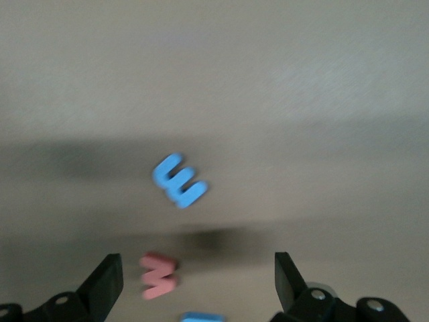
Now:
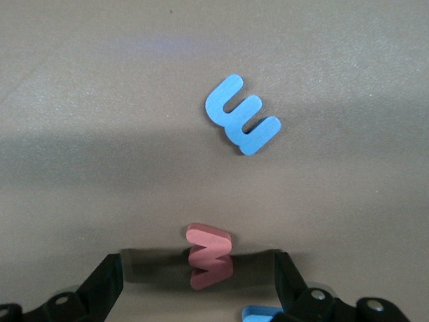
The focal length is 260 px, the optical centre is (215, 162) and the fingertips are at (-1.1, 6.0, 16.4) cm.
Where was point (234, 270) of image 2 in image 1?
[177, 285]
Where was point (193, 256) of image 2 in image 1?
[145, 276]
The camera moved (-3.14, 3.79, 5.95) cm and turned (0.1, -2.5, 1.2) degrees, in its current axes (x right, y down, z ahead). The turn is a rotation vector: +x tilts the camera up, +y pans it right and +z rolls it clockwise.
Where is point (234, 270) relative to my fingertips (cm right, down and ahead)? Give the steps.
Same point in image 1: (177, 285)
Lens distortion: small
With the camera's turn undone = (177, 285) rotated by (-0.1, 2.5, -1.2) degrees = (191, 286)
Parallax in x = 191 - 234 = -43 px
Pixels from centre = 191 - 215 = -24 px
Depth = (focal length * move right - pixels from centre * move ahead) / parallax = (260 * (-3.14) - (-24) * 5.95) / (-43) = (-816.4 - (-142.8)) / (-43) = -673.6 / (-43) = 15.7 cm
Right of the camera = (x - centre x) * depth / focal length = (234 - 215) * 15.7 / 260 = 1.1 cm
Down from the camera = (y - centre y) * depth / focal length = (270 - 162) * 15.7 / 260 = 6.5 cm
From the fingertips = (right, down, depth) - fingertips = (1.1, 6.5, 15.7) - (-1.1, 6.0, 16.4) = (2.2, 0.5, -0.7) cm
Between the fingers? maybe
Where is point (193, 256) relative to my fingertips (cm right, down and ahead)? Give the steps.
Same point in image 1: (145, 276)
Lens distortion: small
With the camera's turn undone = (145, 276) rotated by (-0.1, 2.5, -1.2) degrees = (159, 277)
Parallax in x = 159 - 193 = -34 px
Pixels from centre = 159 - 215 = -56 px
Depth = (focal length * move right - pixels from centre * move ahead) / parallax = (260 * (-3.14) - (-56) * 5.95) / (-34) = (-816.4 - (-333.2)) / (-34) = -483.2 / (-34) = 14.2 cm
Right of the camera = (x - centre x) * depth / focal length = (193 - 215) * 14.2 / 260 = -1.2 cm
Down from the camera = (y - centre y) * depth / focal length = (256 - 162) * 14.2 / 260 = 5.1 cm
From the fingertips = (right, down, depth) - fingertips = (-1.2, 5.1, 14.2) - (-1.1, 6.0, 16.4) = (-0.1, -0.9, -2.2) cm
Between the fingers? maybe
